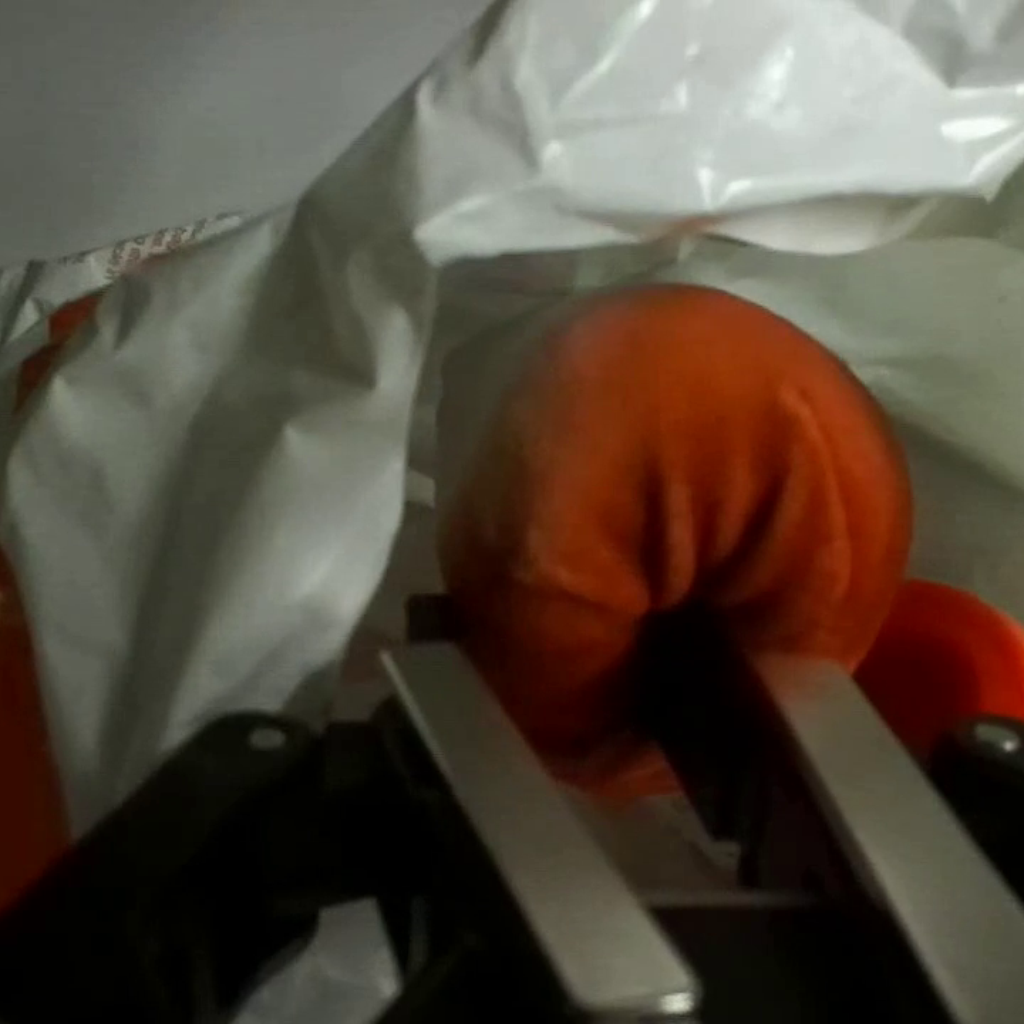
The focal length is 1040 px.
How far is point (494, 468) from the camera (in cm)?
12.4
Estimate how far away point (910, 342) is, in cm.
20.6
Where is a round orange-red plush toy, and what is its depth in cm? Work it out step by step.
Pixel: (689, 471)
Edge pixels: (547, 342), (752, 649)
Size in the image = sqrt((752 - 547)^2 + (649 - 342)^2) = 369 px
Actual size: about 4.4 cm
Distance = focal length * actual size / size in the image = 1040 * 4.4 / 369 = 12.4 cm
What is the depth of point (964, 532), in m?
0.212
